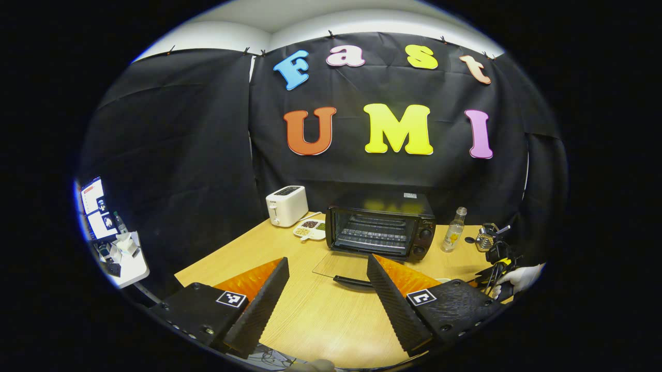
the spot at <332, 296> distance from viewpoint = 34.3 centimetres
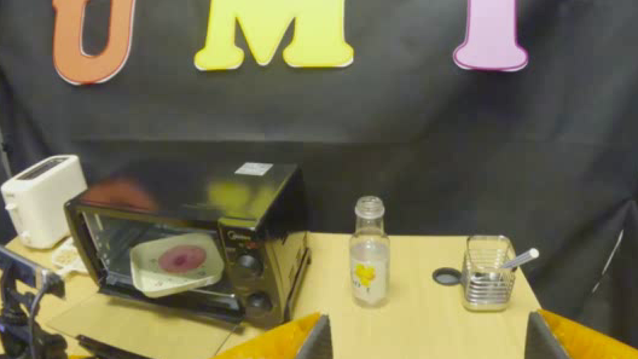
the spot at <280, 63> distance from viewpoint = 80.2 centimetres
